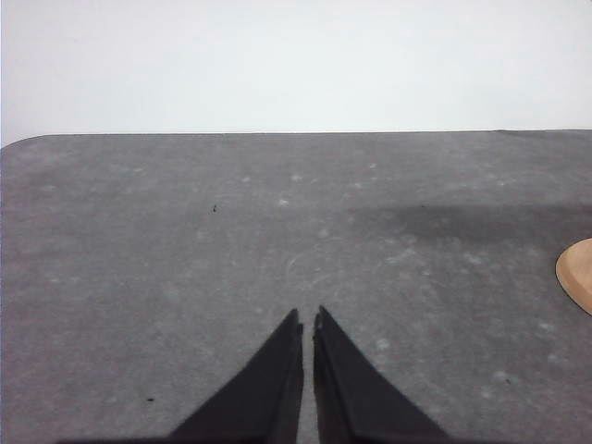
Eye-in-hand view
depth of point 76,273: 0.365 metres
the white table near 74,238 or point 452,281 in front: Can't see any white table
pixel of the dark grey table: 167,240
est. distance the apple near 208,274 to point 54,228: Not in frame
